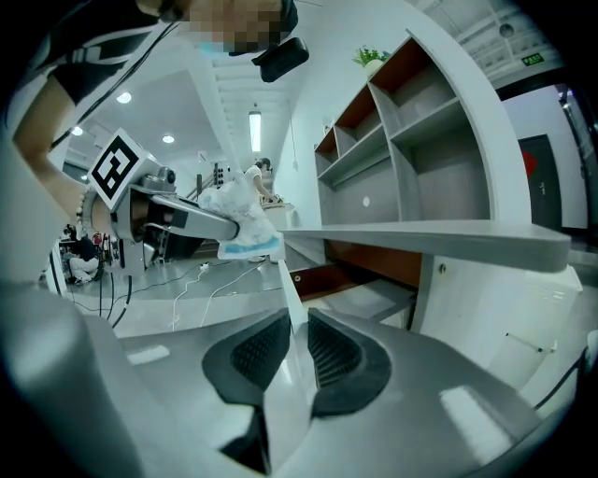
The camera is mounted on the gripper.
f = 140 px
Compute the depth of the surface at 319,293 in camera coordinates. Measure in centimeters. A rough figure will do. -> 28 cm
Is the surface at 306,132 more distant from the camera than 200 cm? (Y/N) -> N
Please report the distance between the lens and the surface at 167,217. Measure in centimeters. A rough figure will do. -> 12 cm
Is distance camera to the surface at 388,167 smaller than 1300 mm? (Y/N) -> Y
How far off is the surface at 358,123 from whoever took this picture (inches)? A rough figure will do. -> 24 in
